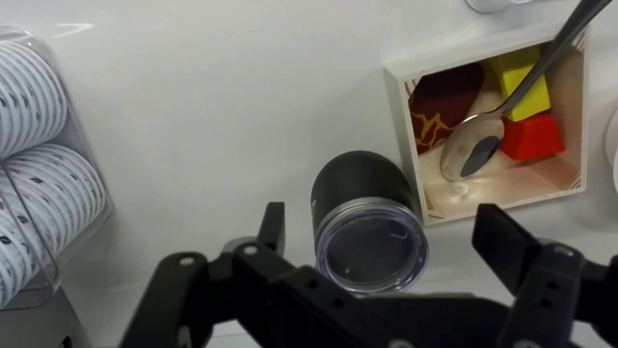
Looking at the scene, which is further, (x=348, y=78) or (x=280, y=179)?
(x=280, y=179)

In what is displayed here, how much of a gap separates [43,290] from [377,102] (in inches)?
12.61

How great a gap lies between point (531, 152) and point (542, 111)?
0.122 feet

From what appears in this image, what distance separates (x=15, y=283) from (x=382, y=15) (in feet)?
1.13

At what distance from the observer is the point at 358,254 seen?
0.26 meters

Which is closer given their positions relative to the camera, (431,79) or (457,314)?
(457,314)

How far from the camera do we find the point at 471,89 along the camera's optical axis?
0.31 metres

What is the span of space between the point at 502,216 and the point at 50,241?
0.33 metres

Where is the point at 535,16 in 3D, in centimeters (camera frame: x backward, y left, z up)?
(-28.9, -18.3, 12.9)

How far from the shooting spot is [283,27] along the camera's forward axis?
29.6 cm

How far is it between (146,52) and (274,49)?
112 millimetres

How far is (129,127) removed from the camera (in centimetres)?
33.6

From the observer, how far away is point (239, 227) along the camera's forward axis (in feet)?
1.26

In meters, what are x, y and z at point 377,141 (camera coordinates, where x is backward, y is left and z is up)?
(-0.338, -0.064, 0.032)

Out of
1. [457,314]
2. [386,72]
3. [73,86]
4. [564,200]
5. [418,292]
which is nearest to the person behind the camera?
[457,314]

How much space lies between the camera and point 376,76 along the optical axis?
1.025 feet

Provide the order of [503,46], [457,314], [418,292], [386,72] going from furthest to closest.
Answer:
1. [418,292]
2. [386,72]
3. [503,46]
4. [457,314]

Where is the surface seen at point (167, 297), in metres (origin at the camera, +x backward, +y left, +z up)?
(-0.092, 0.037, -0.032)

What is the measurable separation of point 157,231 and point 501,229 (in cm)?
35.0

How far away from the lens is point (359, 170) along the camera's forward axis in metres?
0.28

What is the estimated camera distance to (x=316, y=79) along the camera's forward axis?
0.31m

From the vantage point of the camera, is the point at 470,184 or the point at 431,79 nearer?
the point at 431,79

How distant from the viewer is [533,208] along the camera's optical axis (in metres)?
0.37
